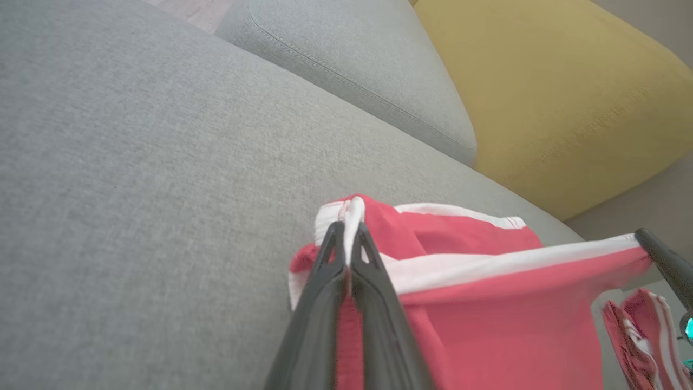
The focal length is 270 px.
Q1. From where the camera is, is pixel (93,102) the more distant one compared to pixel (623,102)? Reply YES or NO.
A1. NO.

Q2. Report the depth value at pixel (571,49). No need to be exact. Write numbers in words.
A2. Five hundred twenty-nine millimetres.

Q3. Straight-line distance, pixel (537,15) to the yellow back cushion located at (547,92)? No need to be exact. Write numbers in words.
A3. Two hundred fifty-three millimetres.

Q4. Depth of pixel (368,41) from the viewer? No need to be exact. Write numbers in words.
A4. Four hundred eighty-four millimetres.

